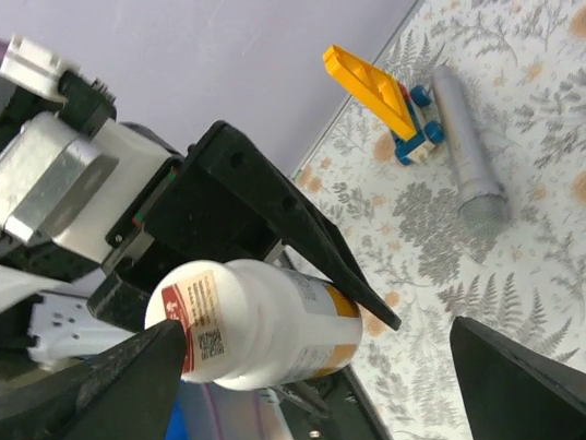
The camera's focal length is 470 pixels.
To tow the grey cylinder located at 480,191 farther from the barcode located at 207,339, which way should the robot drag it, right or left?
=> right
If this image were displayed mirrored, would the grey cylinder located at 480,191 show up on the left or right half?
=> left
A gripper starting at the camera moves straight at a fixed speed. Which of the grey cylinder located at 480,191 or the white pill bottle located at 272,324 takes less time to reach?
=> the white pill bottle
Going from the bottom of the image toward the top, which do you get to later: the grey cylinder located at 480,191 or the white pill bottle located at 272,324?
=> the grey cylinder
Would the lens need a shorter focus distance for the grey cylinder located at 480,191 than for the white pill bottle located at 272,324?
=> no
If you crop this photo from the top edge downward, is the grey cylinder located at 480,191 the last of the two to be cut away, compared with the barcode?
=> no
